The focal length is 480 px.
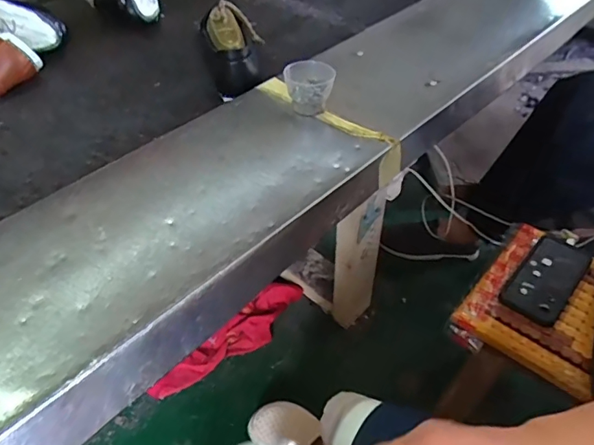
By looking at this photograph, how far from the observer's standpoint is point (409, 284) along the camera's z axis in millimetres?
1289

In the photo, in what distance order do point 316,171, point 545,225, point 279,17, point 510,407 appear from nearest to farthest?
point 316,171 → point 510,407 → point 279,17 → point 545,225

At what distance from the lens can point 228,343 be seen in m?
1.170

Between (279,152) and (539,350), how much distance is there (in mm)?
441

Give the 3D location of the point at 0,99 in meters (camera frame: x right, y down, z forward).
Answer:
(-0.457, -0.189, 0.736)

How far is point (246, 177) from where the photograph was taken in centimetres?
53.6

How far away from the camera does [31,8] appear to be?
77.4 centimetres

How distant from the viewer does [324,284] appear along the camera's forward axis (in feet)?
3.935

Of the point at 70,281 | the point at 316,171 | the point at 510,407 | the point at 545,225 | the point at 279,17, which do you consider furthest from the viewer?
the point at 545,225

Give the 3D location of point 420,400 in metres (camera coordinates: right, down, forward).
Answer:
(0.301, 0.433, 1.162)

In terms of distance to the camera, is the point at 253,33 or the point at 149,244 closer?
the point at 149,244

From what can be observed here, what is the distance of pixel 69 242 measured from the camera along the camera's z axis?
47.3 centimetres

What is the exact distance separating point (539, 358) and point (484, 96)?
37.7 cm

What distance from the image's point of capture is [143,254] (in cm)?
46.5

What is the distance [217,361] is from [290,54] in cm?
72.6

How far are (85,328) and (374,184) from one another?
342 millimetres

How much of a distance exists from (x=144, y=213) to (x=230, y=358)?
2.431 ft

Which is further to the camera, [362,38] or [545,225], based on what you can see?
[545,225]

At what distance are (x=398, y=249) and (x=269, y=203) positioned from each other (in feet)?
3.066

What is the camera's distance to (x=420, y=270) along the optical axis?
1.327 meters

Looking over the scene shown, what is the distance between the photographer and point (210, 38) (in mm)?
713

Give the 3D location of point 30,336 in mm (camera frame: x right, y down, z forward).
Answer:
(-225, 96, 402)

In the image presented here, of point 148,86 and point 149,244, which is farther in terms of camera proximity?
point 148,86
